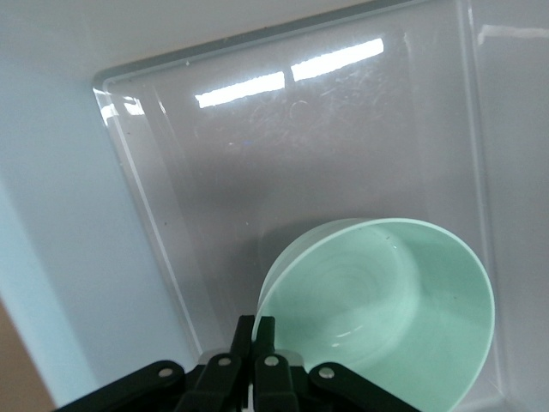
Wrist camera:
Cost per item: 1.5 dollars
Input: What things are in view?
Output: A pale green cup or bowl, a grey plastic bin or tray, and a black gripper with screws are in view.
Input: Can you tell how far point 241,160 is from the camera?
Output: 199 mm
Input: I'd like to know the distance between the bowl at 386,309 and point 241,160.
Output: 122 mm
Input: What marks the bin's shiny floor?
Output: It has faint scuffs and scratches, along with bright white light reflections.
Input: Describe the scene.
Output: A black gripper reaches in from the bottom edge toward a pale mint-green, round container lying in a smooth grey plastic bin. The bin's glossy floor reflects bright lights, and a patch of brown shows at the lower left.
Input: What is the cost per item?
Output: 1.5 dollars
